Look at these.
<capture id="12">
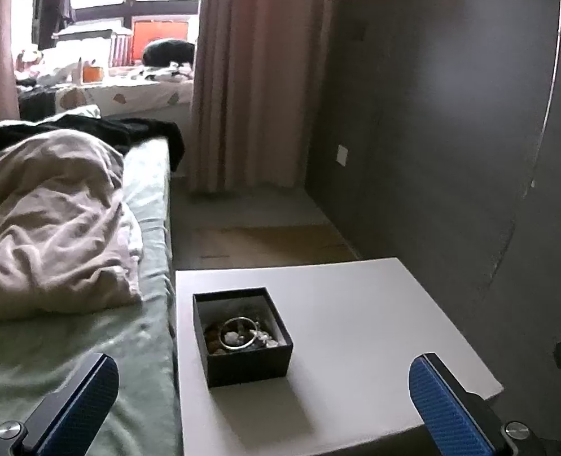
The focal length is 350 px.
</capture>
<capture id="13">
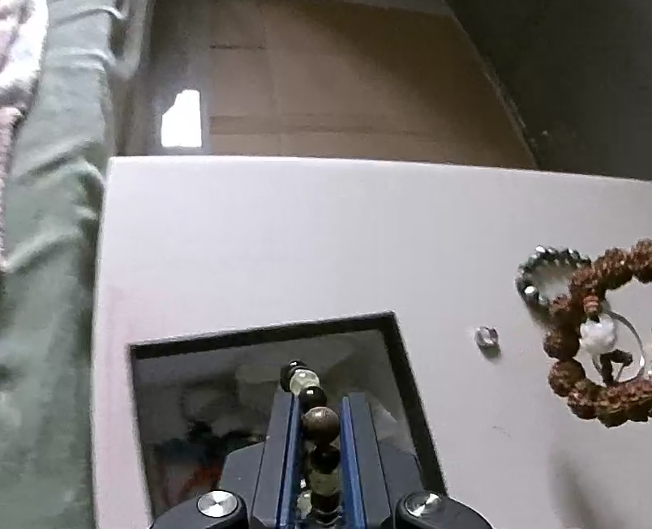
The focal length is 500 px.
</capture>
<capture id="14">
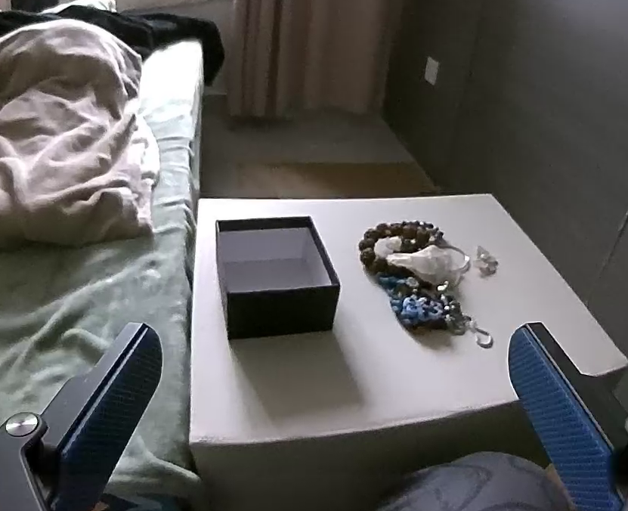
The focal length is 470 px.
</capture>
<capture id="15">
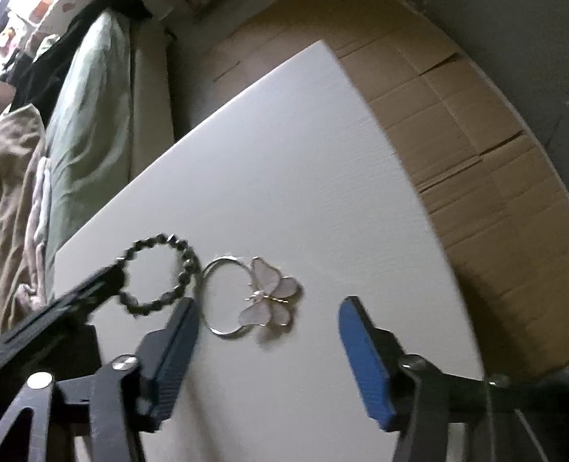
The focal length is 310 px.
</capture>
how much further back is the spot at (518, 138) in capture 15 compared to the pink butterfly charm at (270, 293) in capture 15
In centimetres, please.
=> 30.3 centimeters
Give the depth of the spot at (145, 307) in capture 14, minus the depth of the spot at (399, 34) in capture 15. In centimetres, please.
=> -20.1 centimeters
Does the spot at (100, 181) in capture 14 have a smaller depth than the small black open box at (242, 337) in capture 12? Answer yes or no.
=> No
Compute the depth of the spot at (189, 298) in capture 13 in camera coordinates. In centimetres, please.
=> 24.0 centimeters
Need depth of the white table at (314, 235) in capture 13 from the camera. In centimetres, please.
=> 27.5 centimeters
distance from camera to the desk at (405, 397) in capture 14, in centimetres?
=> 38.8 centimeters
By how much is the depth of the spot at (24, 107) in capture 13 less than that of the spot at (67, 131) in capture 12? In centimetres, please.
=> 45.4 centimeters
